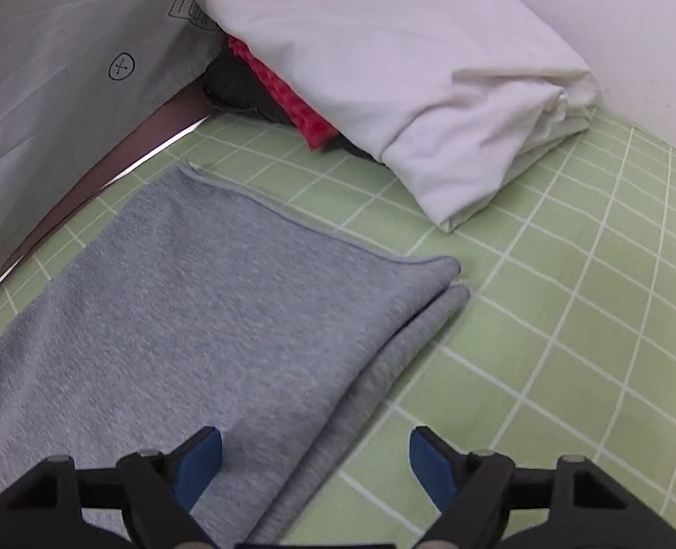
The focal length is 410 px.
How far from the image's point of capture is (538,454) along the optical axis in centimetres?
15.4

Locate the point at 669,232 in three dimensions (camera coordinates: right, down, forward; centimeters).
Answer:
(24.7, -4.1, 23.8)

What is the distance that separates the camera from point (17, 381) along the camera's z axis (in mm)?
187

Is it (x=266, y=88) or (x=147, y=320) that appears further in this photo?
(x=266, y=88)

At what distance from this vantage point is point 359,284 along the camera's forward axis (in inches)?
8.59

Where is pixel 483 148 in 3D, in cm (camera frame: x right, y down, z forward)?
(8.3, -7.4, 22.2)

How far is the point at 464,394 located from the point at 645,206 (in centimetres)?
23.0

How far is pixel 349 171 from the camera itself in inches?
11.82

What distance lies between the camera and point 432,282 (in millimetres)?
205

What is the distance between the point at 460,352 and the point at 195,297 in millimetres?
146

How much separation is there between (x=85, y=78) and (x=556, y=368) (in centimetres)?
38.6

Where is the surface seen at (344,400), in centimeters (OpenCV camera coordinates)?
(0.3, 5.4, 17.3)

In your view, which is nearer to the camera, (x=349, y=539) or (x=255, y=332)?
(x=349, y=539)

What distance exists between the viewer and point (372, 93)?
0.239m

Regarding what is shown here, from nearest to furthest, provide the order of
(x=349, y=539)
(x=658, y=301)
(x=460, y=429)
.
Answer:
(x=349, y=539)
(x=460, y=429)
(x=658, y=301)

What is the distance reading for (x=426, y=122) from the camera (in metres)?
0.227

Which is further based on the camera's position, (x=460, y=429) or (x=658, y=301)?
(x=658, y=301)

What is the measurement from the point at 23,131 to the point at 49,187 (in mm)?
65

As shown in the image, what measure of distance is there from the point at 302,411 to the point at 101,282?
0.563ft

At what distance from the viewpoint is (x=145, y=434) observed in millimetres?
156

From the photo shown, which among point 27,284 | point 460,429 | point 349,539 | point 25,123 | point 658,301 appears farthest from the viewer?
point 27,284

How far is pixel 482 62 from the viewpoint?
0.775 ft

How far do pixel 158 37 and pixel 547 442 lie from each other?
433 millimetres
